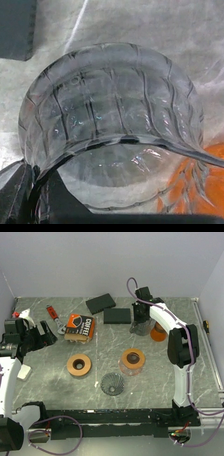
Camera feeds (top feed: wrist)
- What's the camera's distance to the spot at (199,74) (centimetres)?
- Approx. 21.2 cm.
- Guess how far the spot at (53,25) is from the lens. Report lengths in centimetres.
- Approx. 19.4 cm.
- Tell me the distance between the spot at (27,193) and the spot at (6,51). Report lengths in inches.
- Approx. 3.9 in.
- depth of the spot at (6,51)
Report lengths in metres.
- Approx. 0.170 m.
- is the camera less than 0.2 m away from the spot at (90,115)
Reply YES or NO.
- YES.
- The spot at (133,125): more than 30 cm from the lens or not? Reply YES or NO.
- NO.
